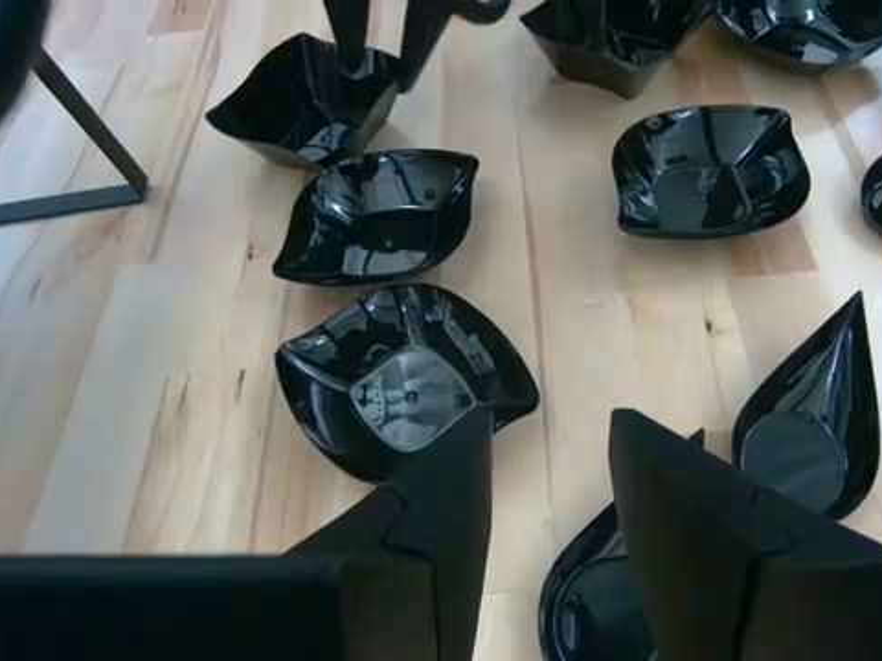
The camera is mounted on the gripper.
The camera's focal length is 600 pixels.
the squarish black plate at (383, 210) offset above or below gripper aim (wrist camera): Up: 1.4 centimetres
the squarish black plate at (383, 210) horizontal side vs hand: Left
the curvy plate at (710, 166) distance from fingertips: 22.8 centimetres
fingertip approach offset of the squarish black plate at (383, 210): 19.8 centimetres
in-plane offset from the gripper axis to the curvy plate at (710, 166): Right: 9.2 centimetres, up: 3.5 centimetres
